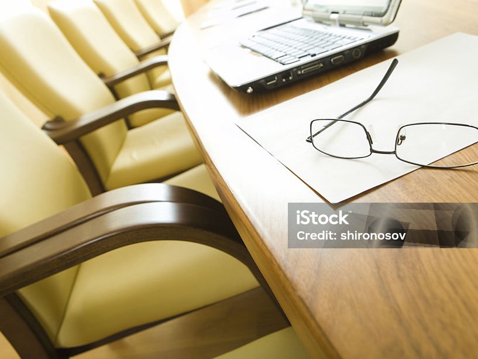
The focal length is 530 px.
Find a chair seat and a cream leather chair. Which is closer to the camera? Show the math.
Chair seat: pixel (147, 287), depth ≈ 106.5 cm
Cream leather chair: pixel (84, 101), depth ≈ 166.6 cm
Comparison: 106.5 < 166.6
Closer to the camera: chair seat
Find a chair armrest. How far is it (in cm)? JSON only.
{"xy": [108, 115], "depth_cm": 152.2}
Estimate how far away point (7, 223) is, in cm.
106.9
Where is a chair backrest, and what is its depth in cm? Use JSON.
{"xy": [47, 72], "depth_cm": 151.7}
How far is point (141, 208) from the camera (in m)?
0.957
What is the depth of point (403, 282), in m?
0.608
